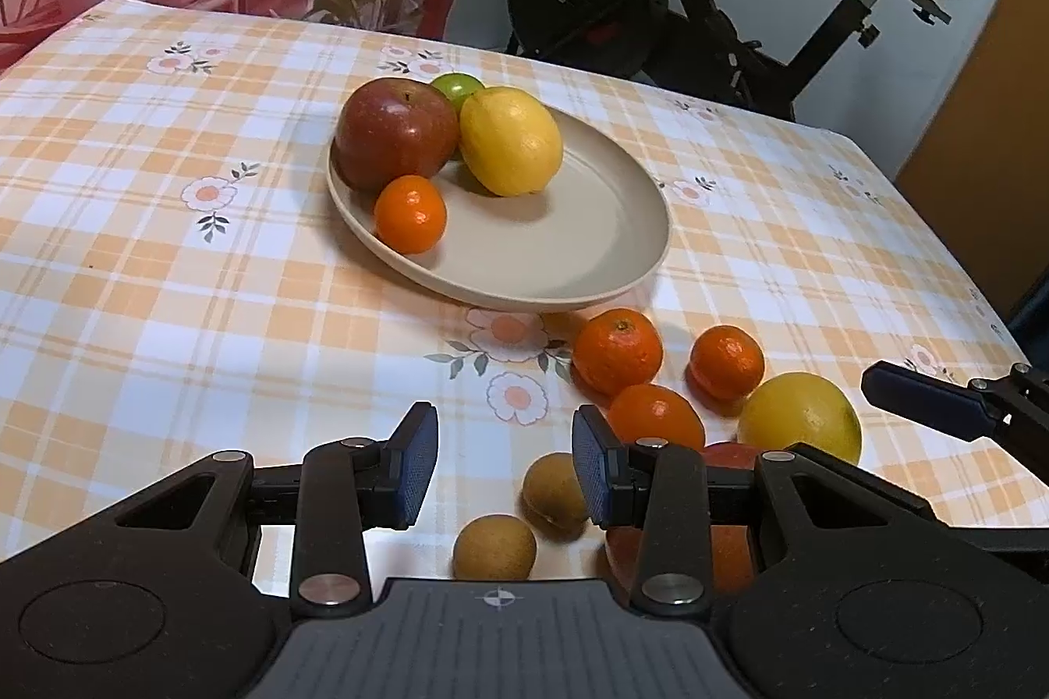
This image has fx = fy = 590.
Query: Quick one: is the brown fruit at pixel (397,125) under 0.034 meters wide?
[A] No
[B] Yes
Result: A
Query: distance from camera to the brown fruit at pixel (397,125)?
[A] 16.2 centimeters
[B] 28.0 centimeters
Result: B
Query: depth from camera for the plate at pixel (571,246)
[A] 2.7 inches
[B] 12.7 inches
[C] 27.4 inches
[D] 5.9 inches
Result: B
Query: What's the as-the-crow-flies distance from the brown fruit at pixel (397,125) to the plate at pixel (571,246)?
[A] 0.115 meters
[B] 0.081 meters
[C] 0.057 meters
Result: A
